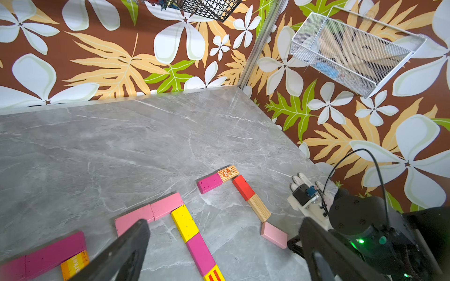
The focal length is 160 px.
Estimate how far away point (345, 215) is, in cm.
22.8
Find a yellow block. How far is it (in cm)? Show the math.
Pixel: (185, 223)
Edge pixels: (177, 227), (192, 219)
Apparent span = sqrt((192 - 177)**2 + (227 - 219)**2) = 17 px
True span ~ 3.2 cm
Distance from the camera = focal length * true span / apparent span = 160 * 3.2 / 17 = 30.1 cm
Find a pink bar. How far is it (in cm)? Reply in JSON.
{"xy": [144, 213], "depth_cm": 30.1}
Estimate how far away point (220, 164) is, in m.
0.46
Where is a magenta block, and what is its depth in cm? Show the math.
Pixel: (197, 248)
Edge pixels: (193, 258), (208, 250)
Apparent span = sqrt((208 - 193)**2 + (258 - 250)**2) = 17 px
True span ~ 3.0 cm
Distance from the camera = focal length * true span / apparent span = 160 * 3.0 / 17 = 28.2 cm
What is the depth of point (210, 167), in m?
0.44
